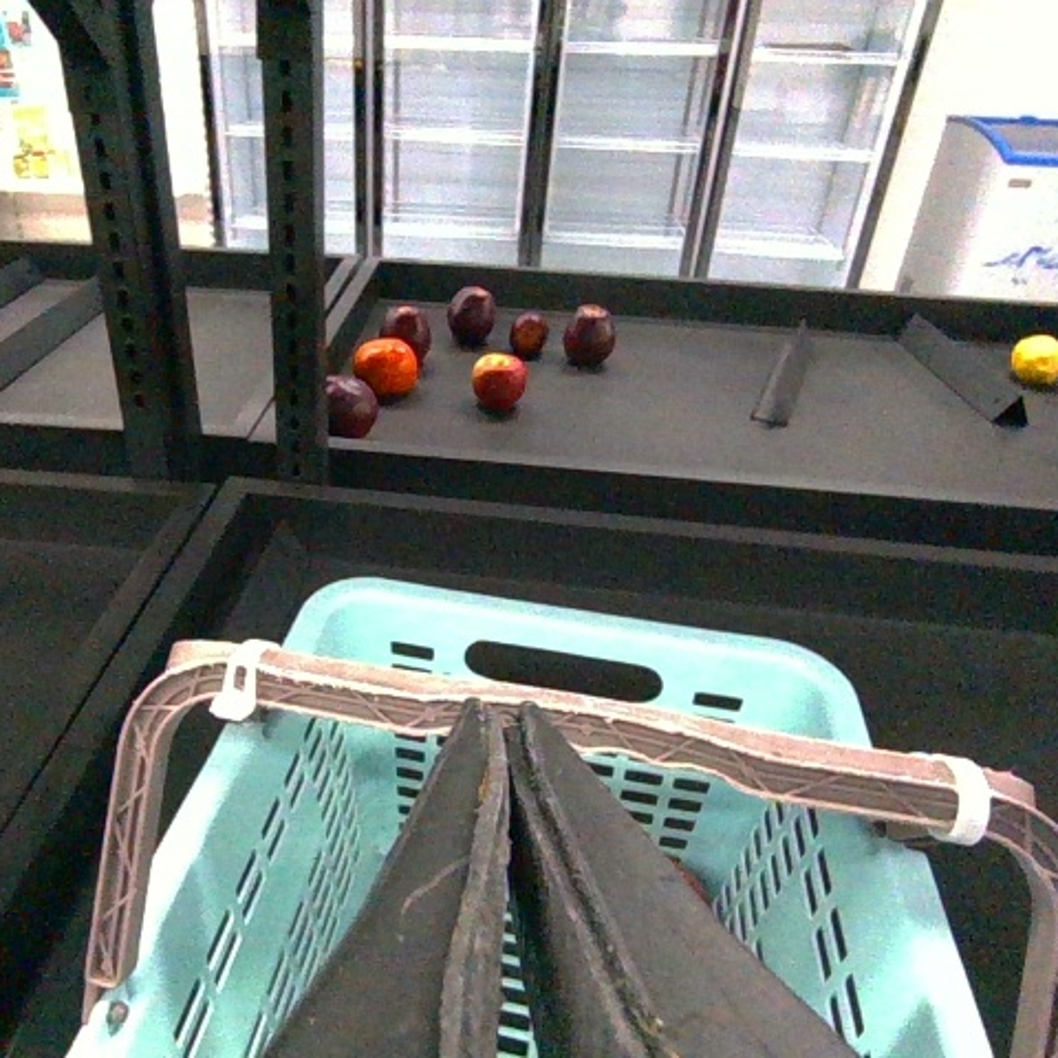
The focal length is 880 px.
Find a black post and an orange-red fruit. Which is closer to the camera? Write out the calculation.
Black post: pixel (303, 347), depth: about 79.1 cm
Orange-red fruit: pixel (386, 362), depth: about 122.0 cm
Compare the depths: 79.1 < 122.0
Closer to the camera: black post
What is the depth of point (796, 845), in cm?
40.4
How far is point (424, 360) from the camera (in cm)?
138.3
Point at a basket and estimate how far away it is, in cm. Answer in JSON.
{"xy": [278, 838], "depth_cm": 41.6}
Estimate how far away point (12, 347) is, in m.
1.30
